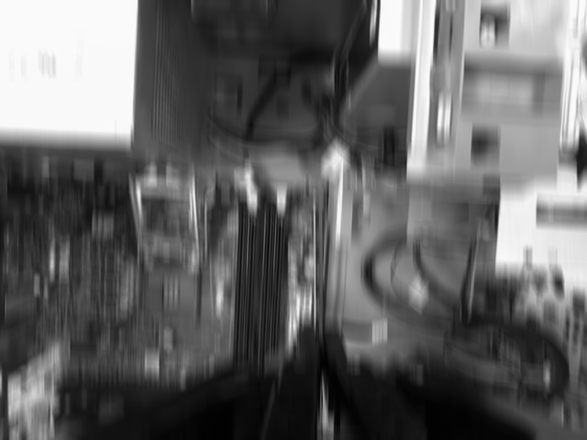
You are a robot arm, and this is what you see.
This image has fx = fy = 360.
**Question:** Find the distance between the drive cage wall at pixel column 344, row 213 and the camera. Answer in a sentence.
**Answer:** It's 29 centimeters away.

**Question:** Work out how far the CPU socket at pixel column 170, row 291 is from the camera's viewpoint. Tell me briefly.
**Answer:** Approximately 28 centimeters.

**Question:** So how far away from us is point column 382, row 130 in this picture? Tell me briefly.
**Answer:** Estimated at 26 centimeters.

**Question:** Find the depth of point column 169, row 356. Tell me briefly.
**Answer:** 29 centimeters or so.

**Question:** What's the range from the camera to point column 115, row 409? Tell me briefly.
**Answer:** About 28 centimeters from the camera.

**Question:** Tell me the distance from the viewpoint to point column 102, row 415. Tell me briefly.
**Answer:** 28 centimeters or so.

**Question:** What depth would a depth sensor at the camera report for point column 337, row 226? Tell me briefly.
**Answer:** Around 29 centimeters.

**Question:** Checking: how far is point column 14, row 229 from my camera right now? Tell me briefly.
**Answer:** 28 centimeters, roughly.

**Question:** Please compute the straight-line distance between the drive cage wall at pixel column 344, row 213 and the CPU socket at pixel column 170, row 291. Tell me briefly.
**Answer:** About 15 centimeters, straight-line.

